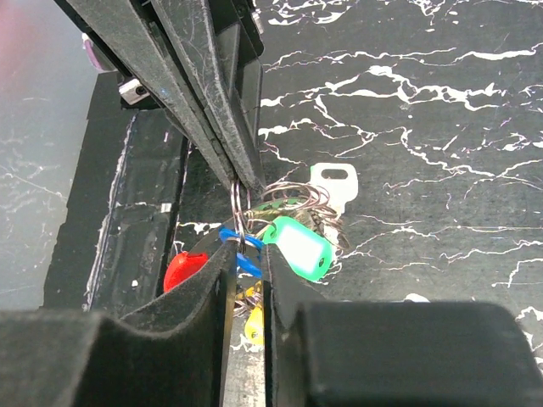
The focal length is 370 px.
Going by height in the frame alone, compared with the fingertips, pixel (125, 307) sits lower.
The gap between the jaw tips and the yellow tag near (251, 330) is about 15.4 centimetres.
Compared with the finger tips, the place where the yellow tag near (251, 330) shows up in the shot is lower.
